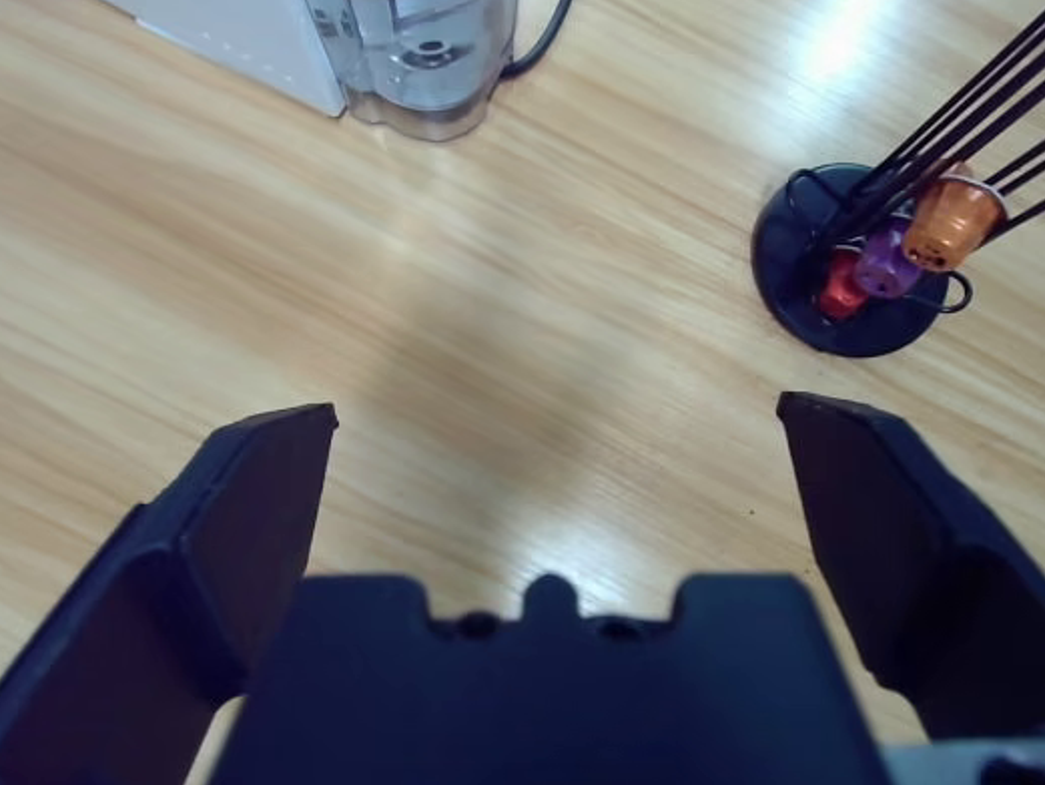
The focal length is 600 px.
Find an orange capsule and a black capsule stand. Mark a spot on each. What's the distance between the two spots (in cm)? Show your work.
Orange capsule: at (961, 207), depth ≈ 22.7 cm
Black capsule stand: at (833, 205), depth ≈ 32.8 cm
Offset across the image ≈ 3.9 cm
Depth offset = 32.8 − 22.7 = 10.1 cm
Total distance = √(offset across the image² + depth offset²) = √(3.9² + 10.1²) = 10.8 cm
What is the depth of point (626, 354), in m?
0.320
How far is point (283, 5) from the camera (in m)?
0.247
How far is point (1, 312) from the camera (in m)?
0.294
